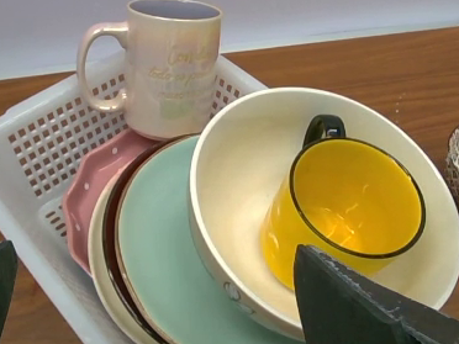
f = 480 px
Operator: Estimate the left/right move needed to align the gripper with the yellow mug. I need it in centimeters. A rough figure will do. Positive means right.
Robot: +14
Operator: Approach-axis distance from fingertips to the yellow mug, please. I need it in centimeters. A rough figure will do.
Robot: 14
